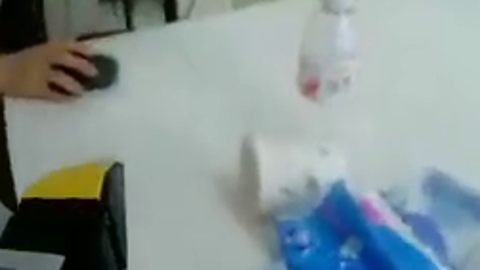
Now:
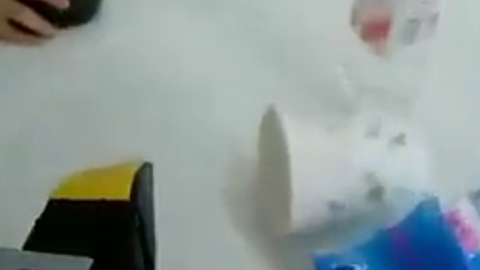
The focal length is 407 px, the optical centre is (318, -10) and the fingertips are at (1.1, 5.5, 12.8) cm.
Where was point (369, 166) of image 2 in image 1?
[308, 167]
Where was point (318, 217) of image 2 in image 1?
[277, 199]
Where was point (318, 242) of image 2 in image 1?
[279, 214]
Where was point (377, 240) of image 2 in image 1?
[315, 212]
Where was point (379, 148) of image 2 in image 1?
[316, 157]
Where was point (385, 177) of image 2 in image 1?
[319, 174]
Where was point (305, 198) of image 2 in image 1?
[269, 188]
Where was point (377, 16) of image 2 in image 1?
[311, 79]
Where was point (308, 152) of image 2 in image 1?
[271, 159]
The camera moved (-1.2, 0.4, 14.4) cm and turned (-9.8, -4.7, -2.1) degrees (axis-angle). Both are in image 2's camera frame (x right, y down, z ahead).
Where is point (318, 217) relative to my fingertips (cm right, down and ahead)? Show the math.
Match in image 1: (277, 199)
Lens distortion: significant, but it mostly cancels in the depth
Corrected for the turn = (277, 199) rotated by (9.8, 4.7, 2.1) degrees = (306, 116)
Shift in y = 116 - 217 = -101 px
Pixels from centre = 116 - (-10) = 126 px
Depth = (focal length * move down - pixels from centre * move ahead) / shift = (407 * 0.4 - 126 * 14.4) / (-101) = (162.8 - 1814.4) / (-101) = -1651.6 / (-101) = 16.4 cm
Right of the camera ≈ 0.0 cm
Down from the camera ≈ 10.4 cm
From the fingertips = (right, down, depth) - fingertips = (0.0, 10.4, 16.4) - (1.1, 5.5, 12.8) = (-1.1, 4.9, 3.6) cm
Would the fingertips close on that exact spot? no
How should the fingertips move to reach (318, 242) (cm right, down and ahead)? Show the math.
Match in image 1: (279, 214)
Lens distortion: significant, but it mostly cancels in the depth
Corrected for the turn = (279, 214) rotated by (9.8, 4.7, 2.1) degrees = (308, 129)
Shift in y = 129 - 242 = -113 px
Pixels from centre = 129 - (-10) = 139 px
Depth = (focal length * move down - pixels from centre * move ahead) / shift = (407 * 0.4 - 139 * 14.4) / (-113) = (162.8 - 2001.6) / (-113) = -1838.8 / (-113) = 16.3 cm
Right of the camera ≈ 0.0 cm
Down from the camera ≈ 11.7 cm
From the fingertips = (right, down, depth) - fingertips = (0.0, 11.7, 16.3) - (1.1, 5.5, 12.8) = (-1.1, 6.2, 3.5) cm
Would the fingertips close on that exact spot? no
